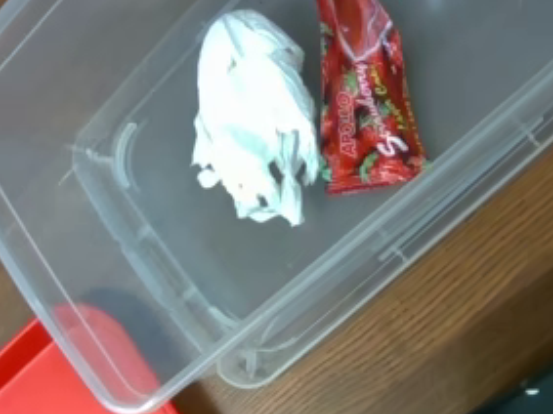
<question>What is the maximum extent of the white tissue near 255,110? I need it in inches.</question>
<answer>approximately 4.1 inches</answer>
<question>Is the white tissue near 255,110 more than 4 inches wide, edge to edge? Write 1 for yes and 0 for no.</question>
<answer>0</answer>
